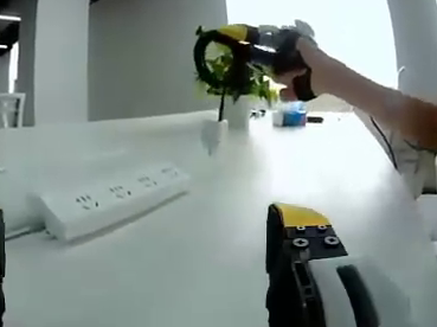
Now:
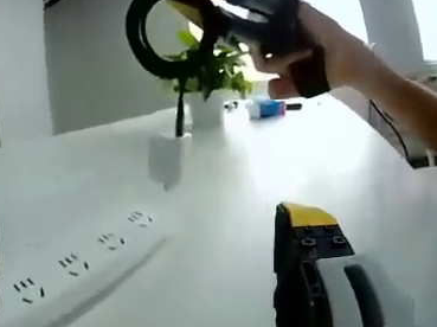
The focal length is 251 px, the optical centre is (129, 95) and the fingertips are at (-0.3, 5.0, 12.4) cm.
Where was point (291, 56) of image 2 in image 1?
[293, 73]
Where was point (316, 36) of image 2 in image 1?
[308, 60]
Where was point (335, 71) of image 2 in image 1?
[318, 83]
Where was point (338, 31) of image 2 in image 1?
[322, 56]
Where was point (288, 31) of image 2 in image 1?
[289, 57]
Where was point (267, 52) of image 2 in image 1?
[277, 70]
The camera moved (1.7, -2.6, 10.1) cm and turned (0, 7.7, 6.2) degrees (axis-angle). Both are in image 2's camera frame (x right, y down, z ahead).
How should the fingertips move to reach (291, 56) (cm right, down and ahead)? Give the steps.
Match in image 1: (293, 73)
Lens distortion: too large to triangulate
Depth by eye ≈ 20.7 cm
Right of the camera ≈ 15.9 cm
Down from the camera ≈ -3.8 cm
Offset = (right, down, depth) - fingertips = (15.9, -3.8, 20.7) - (-0.3, 5.0, 12.4) = (16.2, -8.8, 8.3) cm
Between the fingers? no
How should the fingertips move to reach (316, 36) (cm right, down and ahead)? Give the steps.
Match in image 1: (308, 60)
Lens distortion: too large to triangulate
Depth by eye ≈ 18.6 cm
Right of the camera ≈ 17.9 cm
Down from the camera ≈ -5.6 cm
Offset = (right, down, depth) - fingertips = (17.9, -5.6, 18.6) - (-0.3, 5.0, 12.4) = (18.2, -10.6, 6.2) cm
Between the fingers? no
